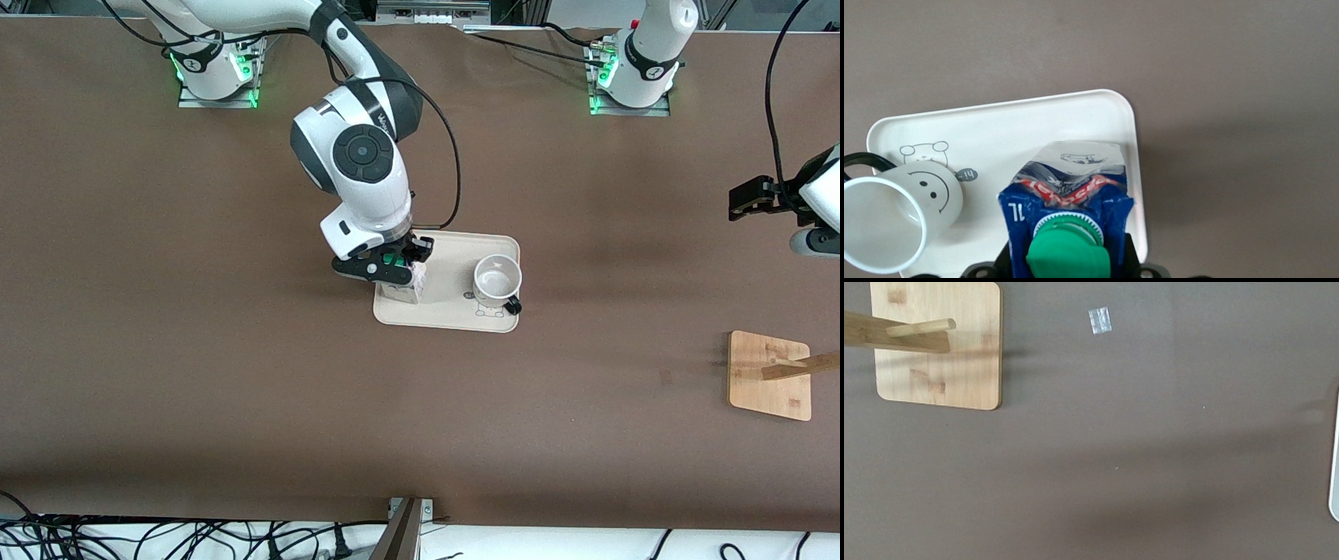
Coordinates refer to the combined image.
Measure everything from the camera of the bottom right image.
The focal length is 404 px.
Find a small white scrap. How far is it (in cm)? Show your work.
Pixel: (1100, 320)
Opposite edges: (1097, 308), (1102, 333)
Span in pixels = √((1102 − 1097)² + (333 − 308)²) = 25 px
True span ≈ 3.2 cm
Distance = focal length × true span / span in pixels = 404 × 3.2 / 25 = 51.7 cm
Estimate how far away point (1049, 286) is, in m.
0.502
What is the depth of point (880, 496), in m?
0.572
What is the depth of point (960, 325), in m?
0.505
